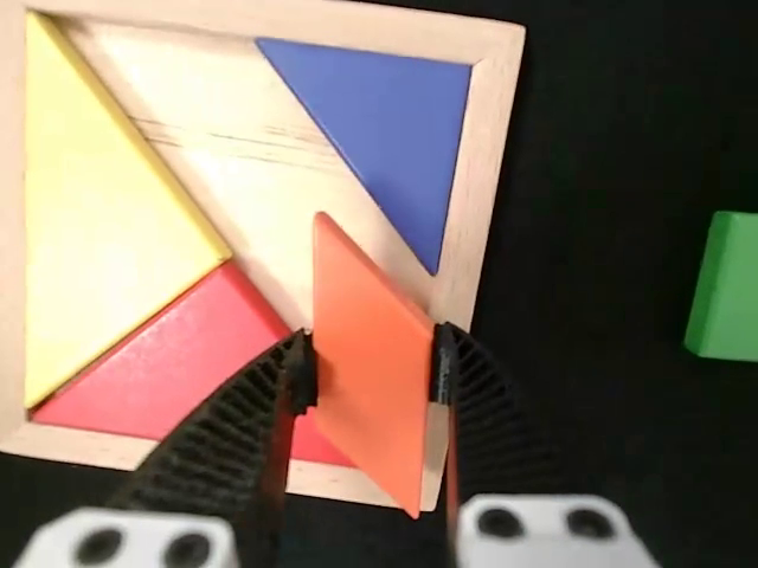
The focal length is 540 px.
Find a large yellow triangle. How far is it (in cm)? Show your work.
Position in the image: (106, 224)
Endpoints: (26, 210), (198, 210)
Size in pixels = 198 - 26 = 172 px
Actual size ≈ 4.1 cm
Distance from the camera = focal length * actual size / size in pixels = 540 * 4.1 / 172 = 12.9 cm
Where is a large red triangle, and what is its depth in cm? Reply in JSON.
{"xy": [167, 366], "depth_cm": 13.6}
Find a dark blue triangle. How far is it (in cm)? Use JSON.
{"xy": [380, 130], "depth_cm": 12.2}
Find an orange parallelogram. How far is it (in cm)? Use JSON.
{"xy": [370, 401], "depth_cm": 11.8}
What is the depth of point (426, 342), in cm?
10.7
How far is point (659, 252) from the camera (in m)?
0.132
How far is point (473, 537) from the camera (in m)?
0.073
